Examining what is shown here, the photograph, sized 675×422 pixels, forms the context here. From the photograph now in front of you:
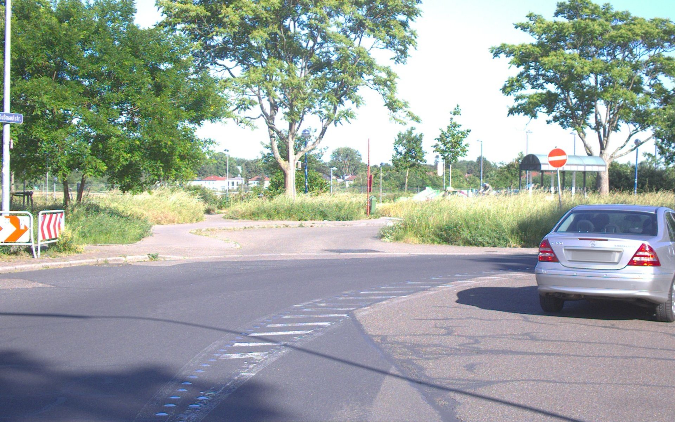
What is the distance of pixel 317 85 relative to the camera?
1968 inches

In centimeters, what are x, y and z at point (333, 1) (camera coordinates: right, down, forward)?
(-7, -862, 5095)

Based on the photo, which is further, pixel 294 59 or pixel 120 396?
pixel 294 59

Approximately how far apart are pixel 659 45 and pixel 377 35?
20.7 metres

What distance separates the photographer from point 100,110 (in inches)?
1186

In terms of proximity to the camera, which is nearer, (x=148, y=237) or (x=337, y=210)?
(x=148, y=237)

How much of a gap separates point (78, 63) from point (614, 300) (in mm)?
20141

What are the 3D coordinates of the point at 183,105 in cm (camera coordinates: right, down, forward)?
(-405, -269, 3221)

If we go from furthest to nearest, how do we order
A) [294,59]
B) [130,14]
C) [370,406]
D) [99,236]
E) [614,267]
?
1. [294,59]
2. [130,14]
3. [99,236]
4. [614,267]
5. [370,406]

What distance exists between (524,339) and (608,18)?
176 ft

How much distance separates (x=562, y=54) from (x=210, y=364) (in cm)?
5363

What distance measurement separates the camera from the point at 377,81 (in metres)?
53.0

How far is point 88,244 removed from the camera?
84.8 ft

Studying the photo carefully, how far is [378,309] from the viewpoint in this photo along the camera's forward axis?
15411 mm

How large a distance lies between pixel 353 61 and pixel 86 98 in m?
23.2

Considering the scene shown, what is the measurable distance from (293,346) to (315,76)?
131 feet

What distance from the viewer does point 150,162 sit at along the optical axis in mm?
31724

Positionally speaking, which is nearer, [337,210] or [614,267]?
[614,267]

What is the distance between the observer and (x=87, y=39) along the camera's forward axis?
99.2ft

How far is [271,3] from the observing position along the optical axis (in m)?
51.1

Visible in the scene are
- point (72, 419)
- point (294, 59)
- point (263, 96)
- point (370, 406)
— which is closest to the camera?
point (72, 419)

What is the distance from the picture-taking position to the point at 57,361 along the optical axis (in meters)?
10.5

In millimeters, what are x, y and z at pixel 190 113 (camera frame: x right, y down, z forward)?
(-3817, -2441, 31622)
